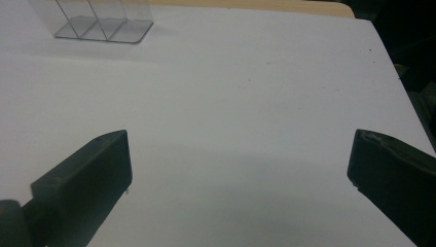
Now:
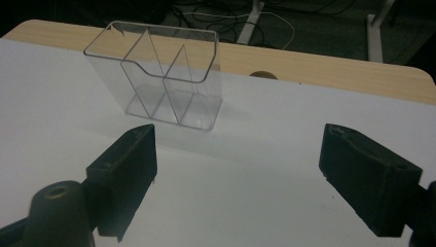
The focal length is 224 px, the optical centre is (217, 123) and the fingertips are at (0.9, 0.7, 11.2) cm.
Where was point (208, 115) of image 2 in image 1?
[137, 33]
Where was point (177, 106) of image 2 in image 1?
[107, 29]
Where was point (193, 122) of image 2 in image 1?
[122, 39]
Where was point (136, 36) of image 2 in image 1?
out of view
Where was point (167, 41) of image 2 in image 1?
out of view
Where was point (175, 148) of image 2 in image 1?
[102, 59]
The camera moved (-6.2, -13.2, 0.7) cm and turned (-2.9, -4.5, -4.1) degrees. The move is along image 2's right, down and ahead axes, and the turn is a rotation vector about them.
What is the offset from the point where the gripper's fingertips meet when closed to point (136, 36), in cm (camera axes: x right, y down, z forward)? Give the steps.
Same point in image 1: out of view, so can't triangulate
Depth by eye ≈ 26.8 cm
Right of the camera = (x - centre x) * depth / focal length = (136 - 217) * 26.8 / 224 = -9.7 cm
Down from the camera = (y - centre y) * depth / focal length = (36 - 123) * 26.8 / 224 = -10.4 cm
Offset = (right, down, depth) - fingertips = (-9.7, -10.4, 26.8) - (0.9, 0.7, 11.2) = (-10.6, -11.1, 15.6) cm
Between the fingers? no
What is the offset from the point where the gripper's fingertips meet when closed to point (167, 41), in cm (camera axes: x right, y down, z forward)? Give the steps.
Same point in image 1: out of view, so can't triangulate
Depth by eye ≈ 26.5 cm
Right of the camera = (x - centre x) * depth / focal length = (167 - 217) * 26.5 / 224 = -5.9 cm
Down from the camera = (y - centre y) * depth / focal length = (41 - 123) * 26.5 / 224 = -9.7 cm
Offset = (right, down, depth) - fingertips = (-5.9, -9.7, 26.5) - (0.9, 0.7, 11.2) = (-6.8, -10.4, 15.3) cm
Between the fingers? no
